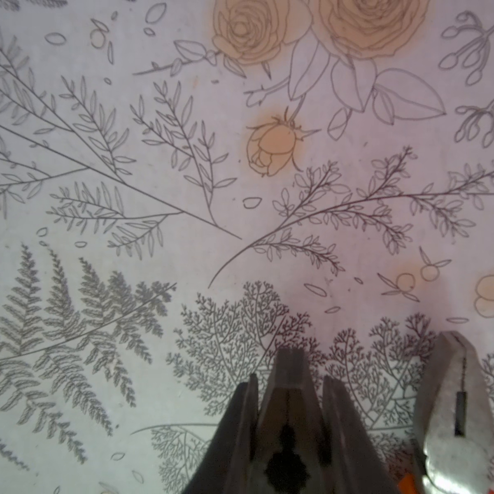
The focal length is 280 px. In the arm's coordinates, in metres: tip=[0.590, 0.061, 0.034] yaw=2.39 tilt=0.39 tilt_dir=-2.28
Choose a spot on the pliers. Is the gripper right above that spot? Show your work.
Pliers: pixel (269, 439)
Going straight down, the gripper lands at: (288, 400)
Error right in the image ≈ -0.005 m
Error up in the image ≈ 0.001 m
Image right, in the arm's axes = (cos(yaw), sin(yaw)) = (cos(2.39), sin(2.39)) = (-0.731, 0.683)
Image up, in the arm's axes = (-sin(yaw), cos(yaw)) = (-0.683, -0.731)
Move = error right × image right + error up × image up = -0.005 × (-0.731, 0.683) + 0.001 × (-0.683, -0.731) = (0.003, -0.004) m
Goal = tip + move = (0.590, 0.061) + (0.003, -0.004) = (0.593, 0.057) m
Length of the move = √(0.003² + (-0.004)²) = 0.005 m
Lined up (within 0.02 m)? 0.005 < 0.02, so yes
